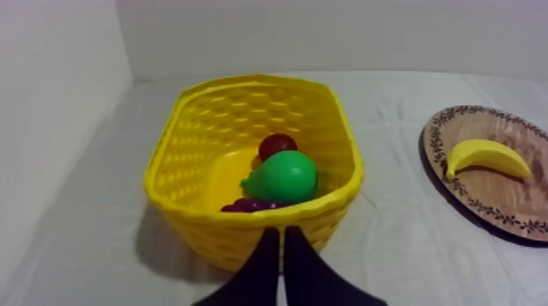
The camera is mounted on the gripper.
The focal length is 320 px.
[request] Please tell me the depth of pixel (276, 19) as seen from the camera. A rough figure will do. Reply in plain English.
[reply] Around 0.59 metres.
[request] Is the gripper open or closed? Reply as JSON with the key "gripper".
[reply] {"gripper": "closed"}
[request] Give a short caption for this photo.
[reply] Toy fruit in a basket and on a plate
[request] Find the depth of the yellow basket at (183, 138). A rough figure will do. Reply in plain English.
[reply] 0.35 metres or so.
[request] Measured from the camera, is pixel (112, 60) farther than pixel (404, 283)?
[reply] yes
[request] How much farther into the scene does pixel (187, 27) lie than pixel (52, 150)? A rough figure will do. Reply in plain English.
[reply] Depth difference is 0.20 metres.
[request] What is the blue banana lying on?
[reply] The banana is yellow, not blue, and it lies on a round plate with a patterned rim.
